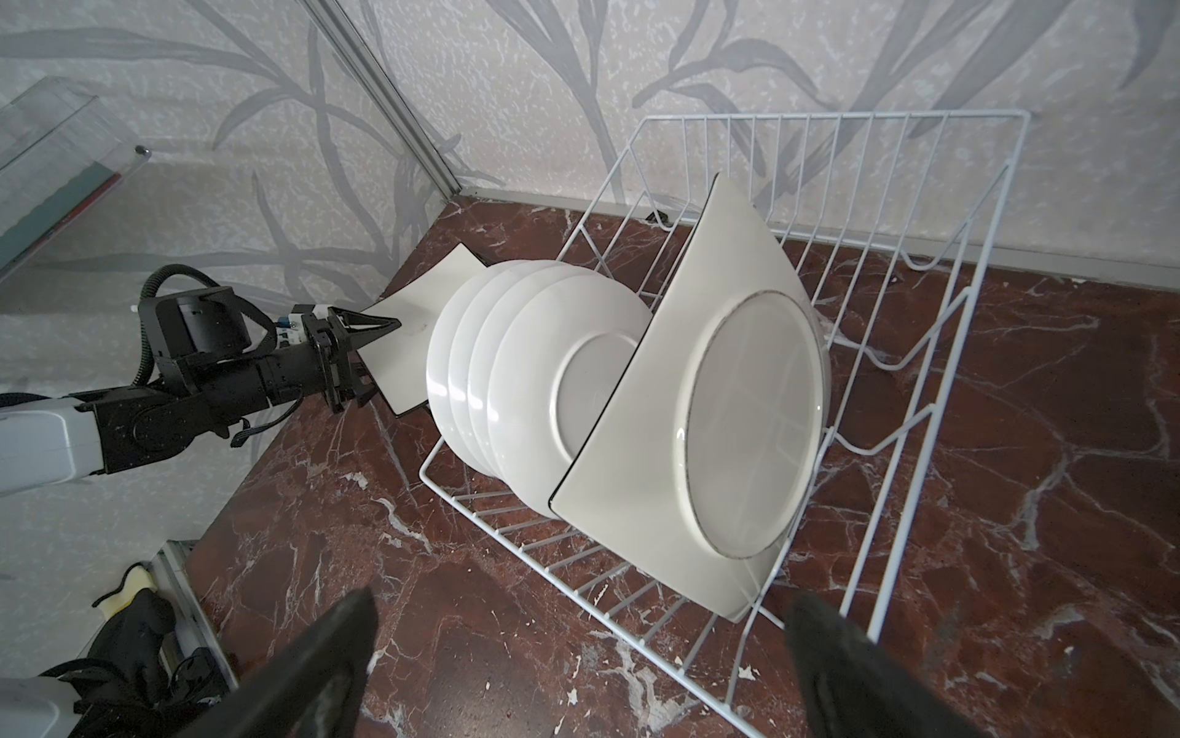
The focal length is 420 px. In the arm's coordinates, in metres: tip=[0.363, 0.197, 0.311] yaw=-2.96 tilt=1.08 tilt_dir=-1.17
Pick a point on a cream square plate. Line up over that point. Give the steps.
Cream square plate: pixel (721, 416)
Where the gripper would land: (711, 641)
Gap right in the picture ≈ 0.041 m
Gap up in the picture ≈ 0.099 m
Picture right, in the arm's axes = (cos(yaw), sin(yaw)) = (cos(-2.96), sin(-2.96)) = (-0.984, -0.181)
Picture up, in the arm's axes = (-sin(yaw), cos(yaw)) = (0.181, -0.984)
Move = gap right × picture right + gap up × picture up = 0.041 × (-0.984, -0.181) + 0.099 × (0.181, -0.984) = (-0.022, -0.105) m
Goal = tip + move = (0.363, 0.197) + (-0.022, -0.105) = (0.341, 0.092) m
Length of the move = √((-0.022)² + (-0.105)²) = 0.107 m
Lined up before moving (within 0.02 m)? 0.107 ≥ 0.02, so no
